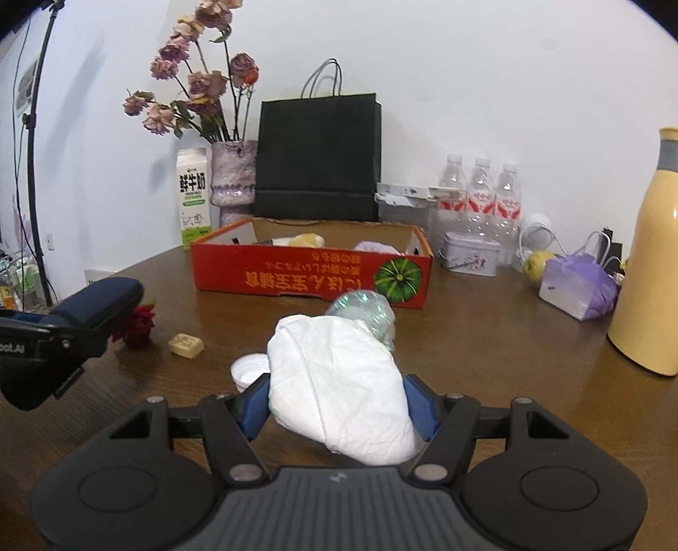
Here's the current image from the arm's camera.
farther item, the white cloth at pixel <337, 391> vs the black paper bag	the black paper bag
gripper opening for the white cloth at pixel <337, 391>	2.3 inches
